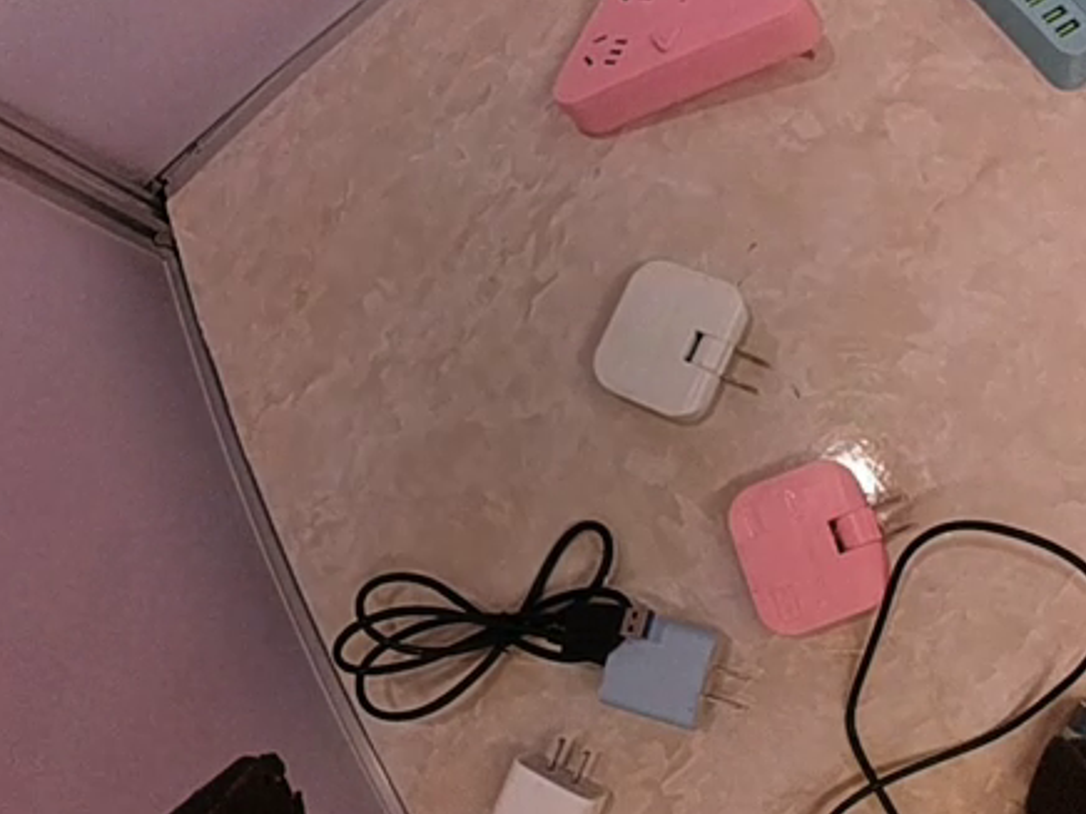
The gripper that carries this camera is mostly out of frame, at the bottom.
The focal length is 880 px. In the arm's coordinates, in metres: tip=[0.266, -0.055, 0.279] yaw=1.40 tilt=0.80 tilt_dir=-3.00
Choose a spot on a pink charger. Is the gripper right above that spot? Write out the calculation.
Pink charger: pixel (805, 526)
Going straight down, the gripper lands at: (859, 673)
Error right in the picture ~ -0.018 m
Error up in the picture ~ 0.062 m
Picture right, in the arm's axes = (cos(yaw), sin(yaw)) = (cos(1.40), sin(1.40)) = (0.170, 0.985)
Picture up, in the arm's axes = (-sin(yaw), cos(yaw)) = (-0.985, 0.170)
Move = error right * picture right + error up * picture up = -0.018 * (0.170, 0.985) + 0.062 * (-0.985, 0.170) = (-0.064, -0.007) m
Target = tip + move = (0.266, -0.055) + (-0.064, -0.007) = (0.202, -0.062) m
Distance to move = sqrt((-0.064)**2 + (-0.007)**2) = 0.064 m
Lined up (within 0.02 m)? 0.064 >= 0.02, so no
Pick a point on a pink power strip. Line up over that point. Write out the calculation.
Pink power strip: pixel (701, 8)
Going straight down, the gripper lands at: (859, 673)
Error right in the picture ~ -0.042 m
Error up in the picture ~ 0.304 m
Picture right, in the arm's axes = (cos(yaw), sin(yaw)) = (cos(1.40), sin(1.40)) = (0.170, 0.985)
Picture up, in the arm's axes = (-sin(yaw), cos(yaw)) = (-0.985, 0.170)
Move = error right * picture right + error up * picture up = -0.042 * (0.170, 0.985) + 0.304 * (-0.985, 0.170) = (-0.307, 0.010) m
Target = tip + move = (0.266, -0.055) + (-0.307, 0.010) = (-0.041, -0.045) m
Distance to move = sqrt((-0.307)**2 + 0.010**2) = 0.307 m
Already lined up (within 0.02 m)? 0.307 >= 0.02, so no
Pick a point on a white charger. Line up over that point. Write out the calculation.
White charger: pixel (678, 322)
Going straight down, the gripper lands at: (859, 673)
Error right in the picture ~ -0.067 m
Error up in the picture ~ 0.156 m
Picture right, in the arm's axes = (cos(yaw), sin(yaw)) = (cos(1.40), sin(1.40)) = (0.170, 0.985)
Picture up, in the arm's axes = (-sin(yaw), cos(yaw)) = (-0.985, 0.170)
Move = error right * picture right + error up * picture up = -0.067 * (0.170, 0.985) + 0.156 * (-0.985, 0.170) = (-0.165, -0.039) m
Target = tip + move = (0.266, -0.055) + (-0.165, -0.039) = (0.101, -0.094) m
Distance to move = sqrt((-0.165)**2 + (-0.039)**2) = 0.170 m
Already lined up (within 0.02 m)? 0.170 >= 0.02, so no
